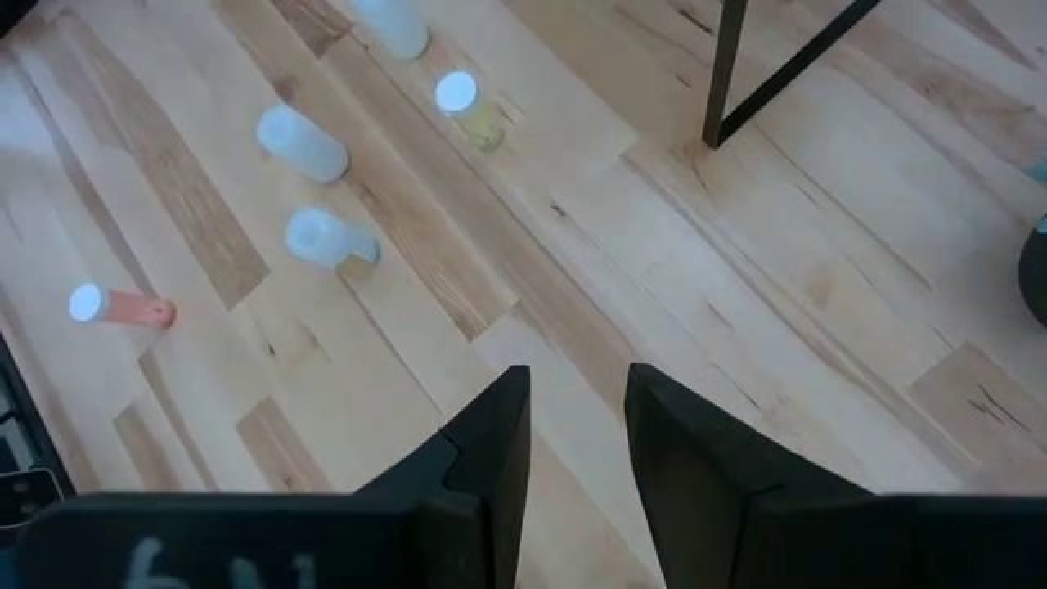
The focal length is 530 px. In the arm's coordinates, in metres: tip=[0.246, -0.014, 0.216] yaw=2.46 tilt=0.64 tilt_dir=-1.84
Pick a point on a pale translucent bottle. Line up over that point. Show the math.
Pale translucent bottle: pixel (475, 113)
Going straight down, the gripper lands at: (654, 406)
Gap right in the picture ≈ -0.095 m
Gap up in the picture ≈ 0.176 m
Picture right, in the arm's axes = (cos(yaw), sin(yaw)) = (cos(2.46), sin(2.46)) = (-0.777, 0.630)
Picture up, in the arm's axes = (-sin(yaw), cos(yaw)) = (-0.630, -0.777)
Move = gap right * picture right + gap up * picture up = -0.095 * (-0.777, 0.630) + 0.176 * (-0.630, -0.777) = (-0.037, -0.197) m
New position = tip + move = (0.246, -0.014) + (-0.037, -0.197) = (0.209, -0.211) m
Distance to move = sqrt((-0.037)^2 + (-0.197)^2) = 0.200 m
Lined up to begin with (within 0.02 m)? 0.200 >= 0.02, so no
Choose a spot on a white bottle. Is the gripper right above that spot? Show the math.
White bottle: pixel (292, 138)
Going straight down, the gripper lands at: (654, 406)
Gap right in the picture ≈ -0.220 m
Gap up in the picture ≈ 0.172 m
Picture right, in the arm's axes = (cos(yaw), sin(yaw)) = (cos(2.46), sin(2.46)) = (-0.777, 0.630)
Picture up, in the arm's axes = (-sin(yaw), cos(yaw)) = (-0.630, -0.777)
Move = gap right * picture right + gap up * picture up = -0.220 * (-0.777, 0.630) + 0.172 * (-0.630, -0.777) = (0.063, -0.272) m
New position = tip + move = (0.246, -0.014) + (0.063, -0.272) = (0.309, -0.286) m
Distance to move = sqrt(0.063^2 + (-0.272)^2) = 0.279 m
Lined up (within 0.02 m)? 0.279 >= 0.02, so no
